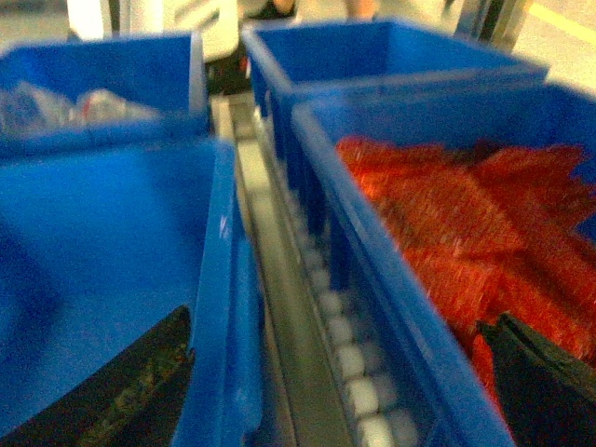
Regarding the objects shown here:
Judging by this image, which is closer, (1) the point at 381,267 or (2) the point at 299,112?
(1) the point at 381,267

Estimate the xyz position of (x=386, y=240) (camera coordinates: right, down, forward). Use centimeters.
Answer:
(4.6, 0.5, 21.2)

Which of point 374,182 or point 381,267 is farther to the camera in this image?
point 374,182

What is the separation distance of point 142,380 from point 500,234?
0.345 metres

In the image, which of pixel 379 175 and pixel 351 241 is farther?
pixel 379 175

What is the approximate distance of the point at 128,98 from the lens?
783mm

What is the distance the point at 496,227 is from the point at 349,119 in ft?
0.630

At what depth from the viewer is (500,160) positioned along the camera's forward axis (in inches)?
15.99

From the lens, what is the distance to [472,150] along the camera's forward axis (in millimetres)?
490

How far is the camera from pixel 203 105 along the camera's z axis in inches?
15.91

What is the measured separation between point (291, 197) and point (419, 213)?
0.700 feet

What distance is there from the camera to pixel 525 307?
0.934 feet

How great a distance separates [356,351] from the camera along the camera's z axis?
0.328 metres

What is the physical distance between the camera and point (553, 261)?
33.2cm

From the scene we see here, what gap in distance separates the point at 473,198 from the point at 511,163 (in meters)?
0.079

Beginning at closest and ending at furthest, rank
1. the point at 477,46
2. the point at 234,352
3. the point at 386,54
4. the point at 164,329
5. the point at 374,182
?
1. the point at 164,329
2. the point at 234,352
3. the point at 374,182
4. the point at 477,46
5. the point at 386,54

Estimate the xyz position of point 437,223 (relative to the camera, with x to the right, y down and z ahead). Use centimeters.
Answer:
(12.5, -0.8, 35.3)

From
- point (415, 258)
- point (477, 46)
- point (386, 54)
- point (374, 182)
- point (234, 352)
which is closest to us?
point (234, 352)

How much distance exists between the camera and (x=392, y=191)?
0.386m

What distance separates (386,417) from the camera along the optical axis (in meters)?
0.295

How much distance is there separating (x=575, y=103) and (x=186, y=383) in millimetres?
545

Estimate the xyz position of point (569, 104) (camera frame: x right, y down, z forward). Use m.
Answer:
(0.327, -0.157, 0.460)

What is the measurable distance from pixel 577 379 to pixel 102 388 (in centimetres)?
9.1
